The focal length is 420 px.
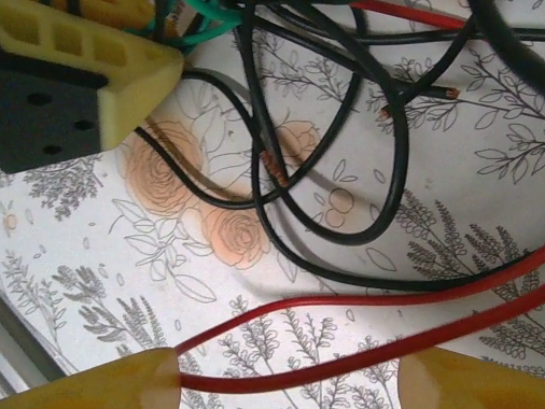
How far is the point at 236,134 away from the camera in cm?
15.5

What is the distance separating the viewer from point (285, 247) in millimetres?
147

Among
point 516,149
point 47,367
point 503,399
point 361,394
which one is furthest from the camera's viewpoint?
point 47,367

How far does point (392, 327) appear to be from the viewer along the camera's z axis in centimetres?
13.4

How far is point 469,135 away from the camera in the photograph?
0.399ft

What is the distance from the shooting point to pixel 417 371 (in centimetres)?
7.9

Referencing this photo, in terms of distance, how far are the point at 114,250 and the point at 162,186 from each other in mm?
38

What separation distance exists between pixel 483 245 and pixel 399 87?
54 millimetres

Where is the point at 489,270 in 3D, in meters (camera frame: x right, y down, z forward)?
(0.064, 0.019, 0.121)

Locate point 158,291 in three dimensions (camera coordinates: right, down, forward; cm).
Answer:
(-4.7, 3.6, 17.5)

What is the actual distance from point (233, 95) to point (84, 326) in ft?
0.418

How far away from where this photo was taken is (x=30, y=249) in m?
0.208

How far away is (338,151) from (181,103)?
67mm

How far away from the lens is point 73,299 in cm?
19.7

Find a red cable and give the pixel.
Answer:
(367, 360)

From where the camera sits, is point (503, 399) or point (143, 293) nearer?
point (503, 399)

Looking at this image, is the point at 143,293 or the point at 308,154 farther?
the point at 143,293

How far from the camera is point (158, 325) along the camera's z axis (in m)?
0.176
